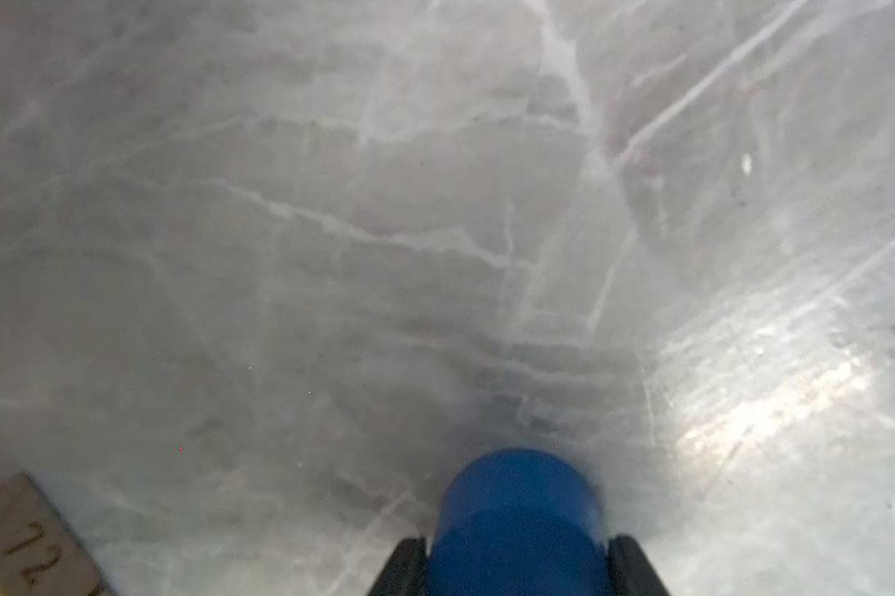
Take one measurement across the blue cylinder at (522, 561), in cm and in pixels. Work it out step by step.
Physical size ≈ 2.8 cm
Edges: (429, 561), (605, 561)
Size in pixels = 605 − 429 = 176 px
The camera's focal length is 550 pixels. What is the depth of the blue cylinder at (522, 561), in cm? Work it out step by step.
Distance = focal length × physical size / size in pixels = 550 × 2.8 / 176 = 8.8 cm
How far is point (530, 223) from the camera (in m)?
0.091
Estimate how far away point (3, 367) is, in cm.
10.0
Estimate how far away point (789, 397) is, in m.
0.096
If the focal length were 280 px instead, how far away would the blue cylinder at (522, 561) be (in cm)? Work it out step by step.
Distance = focal length × physical size / size in pixels = 280 × 2.8 / 176 = 4.5 cm
